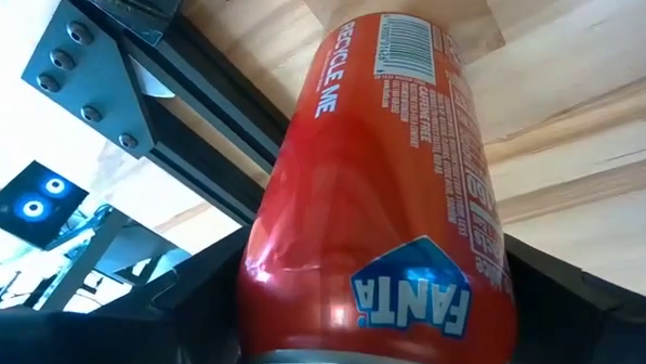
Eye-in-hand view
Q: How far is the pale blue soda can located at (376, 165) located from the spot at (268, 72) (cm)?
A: I don't see any pale blue soda can in this image.
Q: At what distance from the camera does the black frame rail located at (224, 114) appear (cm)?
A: 16.5 cm
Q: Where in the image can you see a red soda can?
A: (384, 187)
